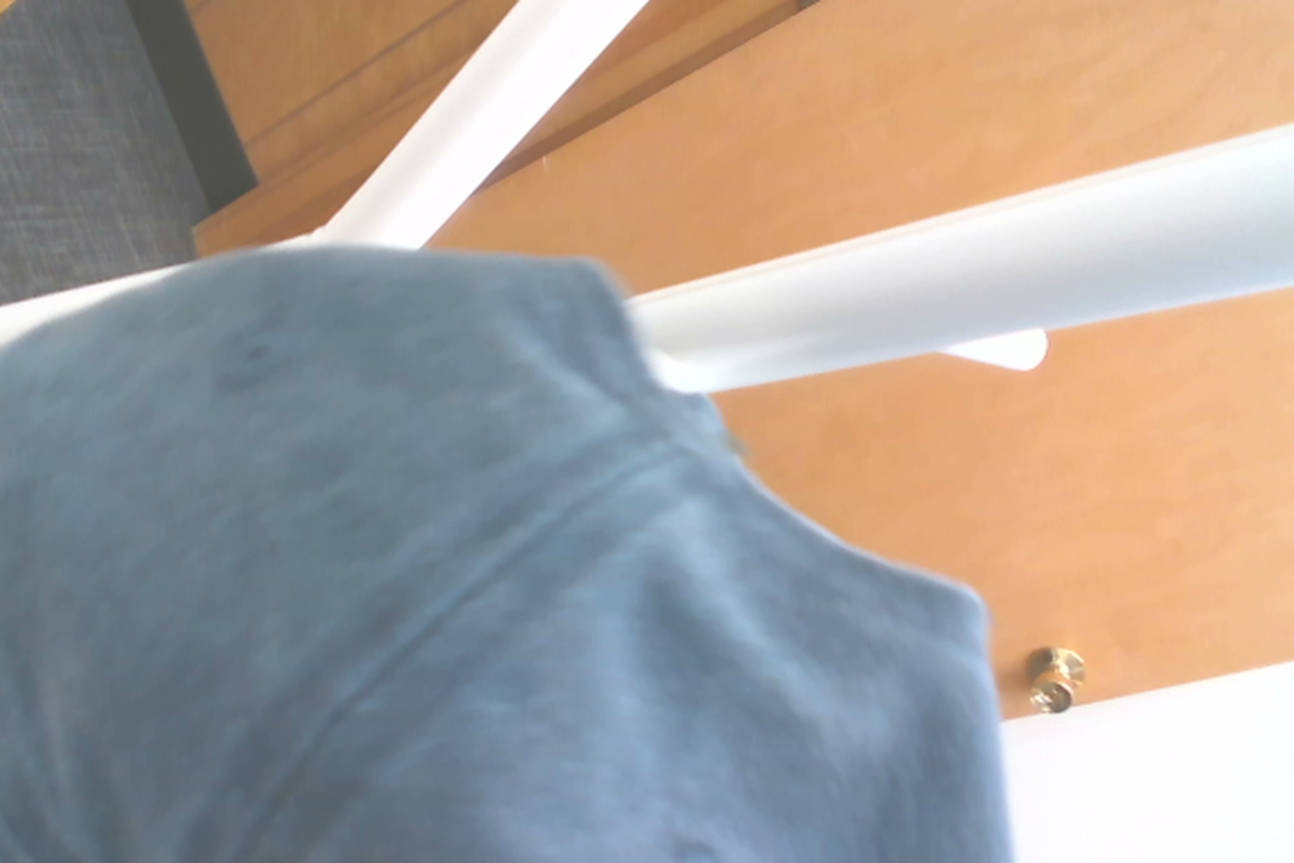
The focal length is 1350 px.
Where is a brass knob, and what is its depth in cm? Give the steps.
Position in the image: (1053, 669)
Edge pixels: (1055, 649), (1055, 712)
Span in the image = 712 − 649 = 63 px
Physical span ≈ 5.9 cm
Depth = focal length × physical span / span in the image = 1350 × 5.9 / 63 = 126.4 cm
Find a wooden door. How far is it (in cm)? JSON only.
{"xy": [870, 479], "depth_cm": 131.6}
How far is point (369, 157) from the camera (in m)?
1.741
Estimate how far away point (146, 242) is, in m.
1.755
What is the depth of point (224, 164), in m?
1.827
